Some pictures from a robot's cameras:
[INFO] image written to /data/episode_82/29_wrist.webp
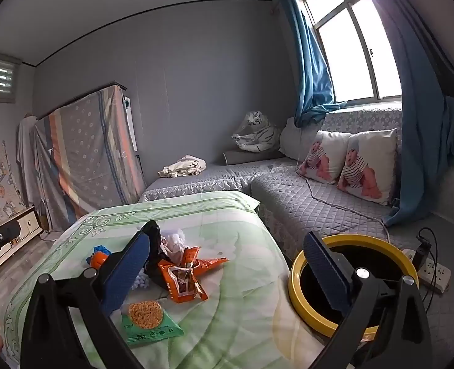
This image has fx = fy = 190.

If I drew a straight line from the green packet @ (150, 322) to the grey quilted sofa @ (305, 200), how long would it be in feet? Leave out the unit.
2.9
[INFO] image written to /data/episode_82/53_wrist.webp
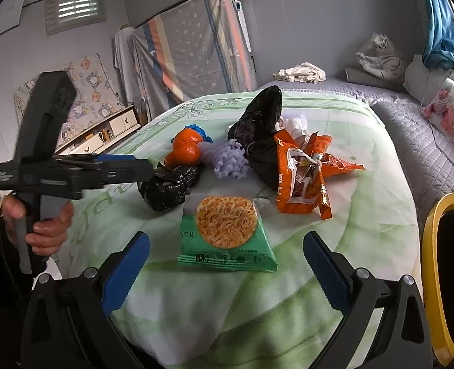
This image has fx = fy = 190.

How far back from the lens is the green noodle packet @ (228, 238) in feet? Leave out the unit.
0.5
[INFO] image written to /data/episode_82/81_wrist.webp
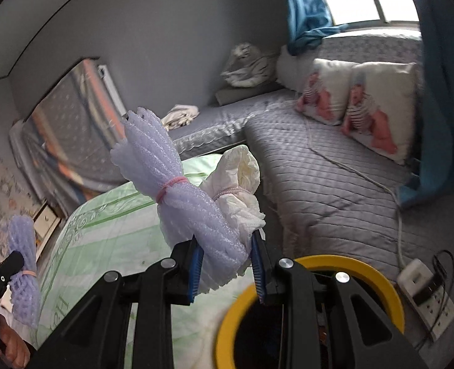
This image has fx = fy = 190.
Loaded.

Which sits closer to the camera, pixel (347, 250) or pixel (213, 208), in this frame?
pixel (213, 208)
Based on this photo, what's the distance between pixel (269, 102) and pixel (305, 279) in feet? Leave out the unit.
5.1
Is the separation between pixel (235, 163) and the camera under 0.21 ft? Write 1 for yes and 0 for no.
0
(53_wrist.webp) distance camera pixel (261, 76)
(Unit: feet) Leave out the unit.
6.8
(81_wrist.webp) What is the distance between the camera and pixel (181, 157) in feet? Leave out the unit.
4.6
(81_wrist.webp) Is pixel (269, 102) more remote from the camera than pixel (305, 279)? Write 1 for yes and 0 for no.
1
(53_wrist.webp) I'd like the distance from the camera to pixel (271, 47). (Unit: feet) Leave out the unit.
5.9
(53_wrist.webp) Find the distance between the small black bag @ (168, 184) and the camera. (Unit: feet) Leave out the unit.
0.7
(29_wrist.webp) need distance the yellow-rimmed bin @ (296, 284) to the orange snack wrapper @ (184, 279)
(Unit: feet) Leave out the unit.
0.6
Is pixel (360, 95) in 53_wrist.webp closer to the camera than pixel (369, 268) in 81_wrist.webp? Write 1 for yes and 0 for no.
0
